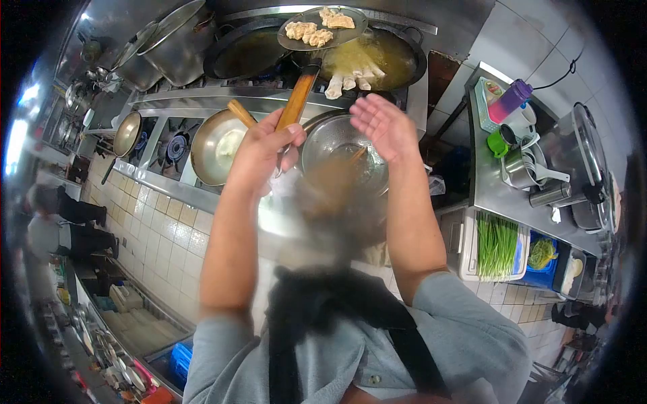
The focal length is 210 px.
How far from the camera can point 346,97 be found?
0.56m

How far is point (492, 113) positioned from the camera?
584 millimetres

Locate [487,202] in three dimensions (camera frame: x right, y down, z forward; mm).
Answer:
(589, 1, 572)

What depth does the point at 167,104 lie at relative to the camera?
745 mm

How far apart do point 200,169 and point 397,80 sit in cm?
70.7

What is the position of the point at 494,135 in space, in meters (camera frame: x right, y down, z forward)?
(0.697, -0.274, 0.595)

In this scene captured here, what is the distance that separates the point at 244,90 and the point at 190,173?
0.39 meters

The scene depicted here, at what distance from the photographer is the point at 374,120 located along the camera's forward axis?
39.1 cm

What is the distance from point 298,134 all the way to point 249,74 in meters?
0.57

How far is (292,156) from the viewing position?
281mm

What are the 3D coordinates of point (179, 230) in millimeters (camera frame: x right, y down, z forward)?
(-1258, 244, 1486)

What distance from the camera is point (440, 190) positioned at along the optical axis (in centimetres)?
75.0

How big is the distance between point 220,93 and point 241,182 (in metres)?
0.66

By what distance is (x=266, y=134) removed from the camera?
0.860 feet

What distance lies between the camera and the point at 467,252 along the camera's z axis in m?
0.72

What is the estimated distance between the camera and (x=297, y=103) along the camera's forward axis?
302 mm
